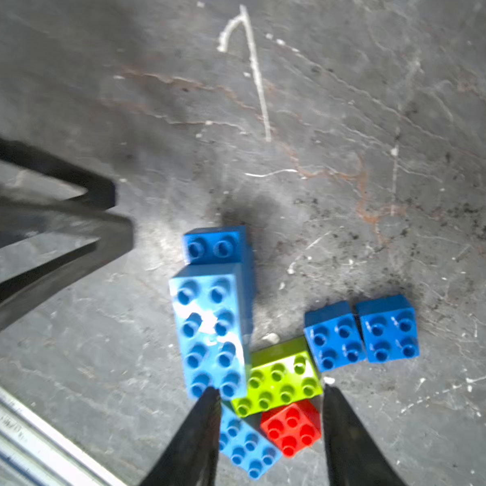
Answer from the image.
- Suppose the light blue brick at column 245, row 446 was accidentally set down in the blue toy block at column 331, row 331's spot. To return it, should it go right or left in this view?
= left
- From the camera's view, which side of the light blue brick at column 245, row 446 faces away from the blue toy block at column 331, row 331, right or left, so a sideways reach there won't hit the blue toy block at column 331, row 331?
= left
